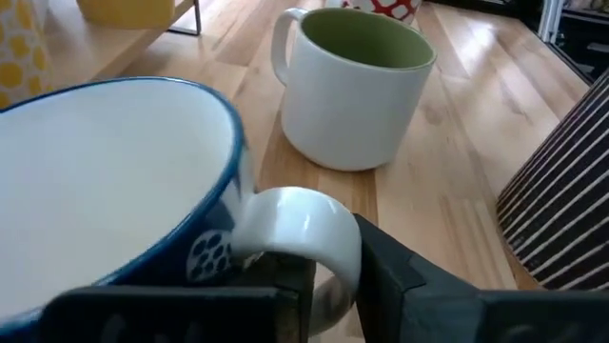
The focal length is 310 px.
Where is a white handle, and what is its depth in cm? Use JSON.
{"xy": [299, 223], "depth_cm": 7.3}
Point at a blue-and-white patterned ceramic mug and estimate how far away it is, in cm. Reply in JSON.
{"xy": [131, 208], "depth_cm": 6.7}
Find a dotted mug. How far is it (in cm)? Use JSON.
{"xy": [26, 80], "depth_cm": 15.0}
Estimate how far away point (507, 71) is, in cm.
42.1
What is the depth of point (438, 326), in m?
0.048
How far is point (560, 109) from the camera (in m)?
0.367
